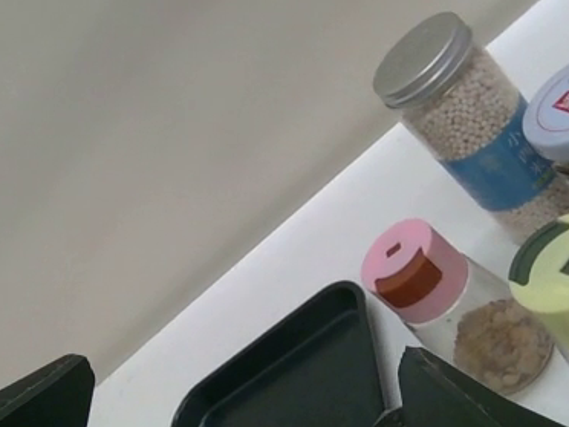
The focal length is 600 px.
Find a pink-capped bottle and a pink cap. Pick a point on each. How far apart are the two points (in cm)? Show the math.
Pink-capped bottle: pixel (456, 305), depth ≈ 30.5 cm
Pink cap: pixel (412, 267), depth ≈ 29.8 cm
Gap in the image plane ≈ 3.1 cm
Depth gap = 30.5 - 29.8 = 0.7 cm
Straight-line distance = sqrt(gap in the image plane^2 + depth gap^2) = sqrt(3.1^2 + 0.7^2) = 3.2 cm
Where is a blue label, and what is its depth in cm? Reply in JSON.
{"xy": [503, 175], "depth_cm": 34.6}
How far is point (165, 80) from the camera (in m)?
0.61
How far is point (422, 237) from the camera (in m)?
0.30
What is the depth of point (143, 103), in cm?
62.1
